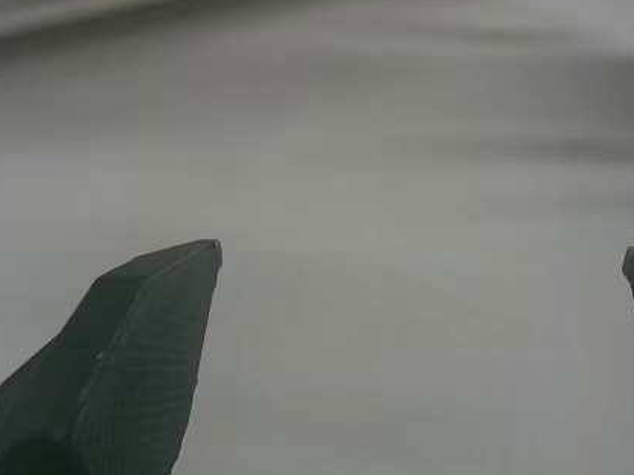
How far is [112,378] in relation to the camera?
0.07 m

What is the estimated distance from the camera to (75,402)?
0.204 feet

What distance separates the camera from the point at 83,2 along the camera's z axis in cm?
24.5

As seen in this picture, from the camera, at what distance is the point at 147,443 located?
0.07 meters

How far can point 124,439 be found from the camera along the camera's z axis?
0.225ft

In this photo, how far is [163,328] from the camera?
7.9cm

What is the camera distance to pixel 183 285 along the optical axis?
0.09 metres

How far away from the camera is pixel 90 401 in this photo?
63mm
